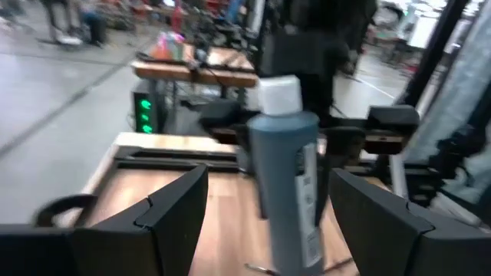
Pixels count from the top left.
Q: Are my finger tips less than 12 cm off from the white cap? Reply YES or NO.
A: YES
